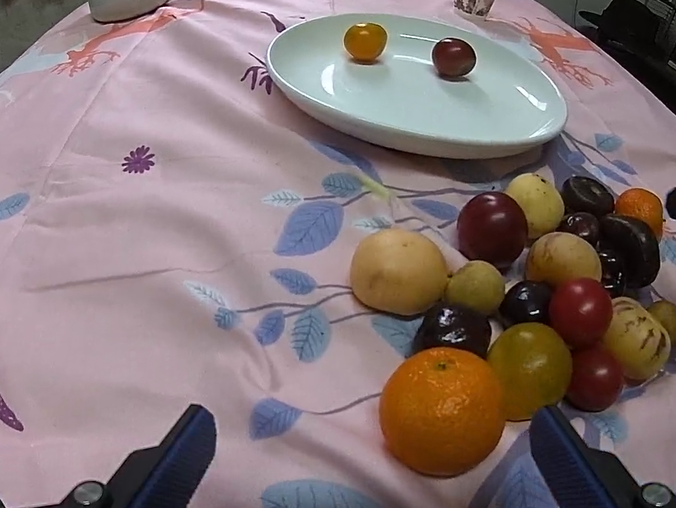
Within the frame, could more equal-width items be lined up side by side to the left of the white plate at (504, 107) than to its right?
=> yes
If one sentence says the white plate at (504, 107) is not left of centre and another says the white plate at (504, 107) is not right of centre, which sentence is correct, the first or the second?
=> the first
